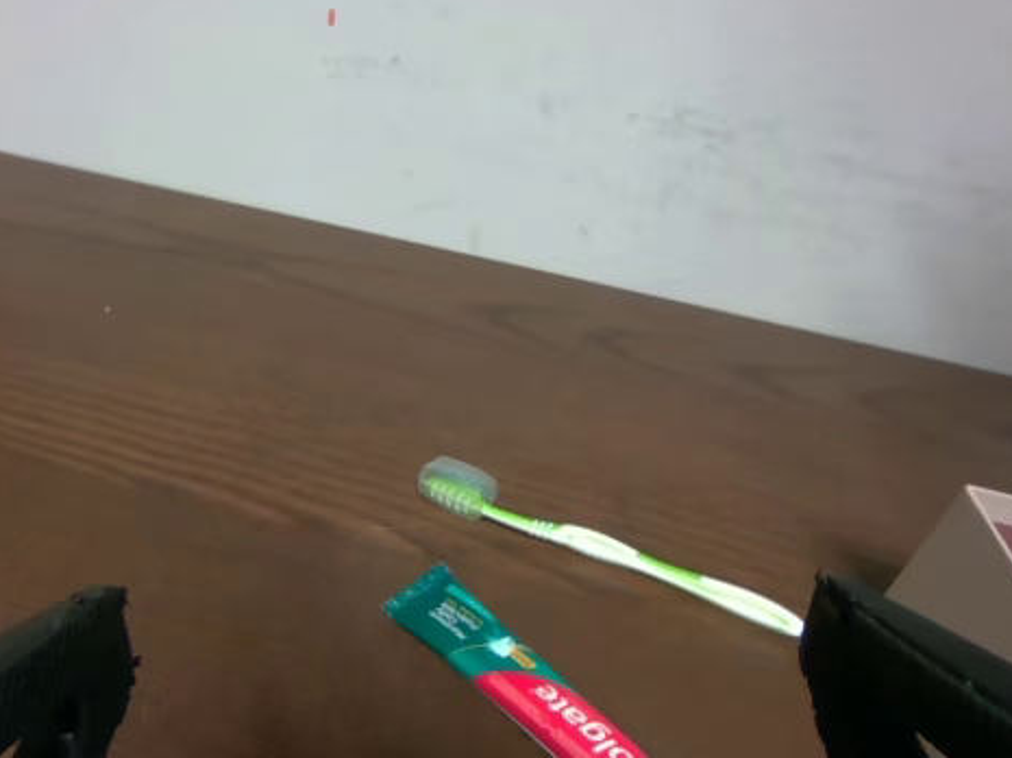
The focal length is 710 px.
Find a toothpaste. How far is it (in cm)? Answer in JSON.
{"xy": [436, 608], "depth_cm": 29.0}
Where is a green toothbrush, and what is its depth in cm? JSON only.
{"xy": [455, 484], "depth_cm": 35.4}
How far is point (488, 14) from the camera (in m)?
0.527
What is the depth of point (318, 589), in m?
0.299
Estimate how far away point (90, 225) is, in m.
0.554
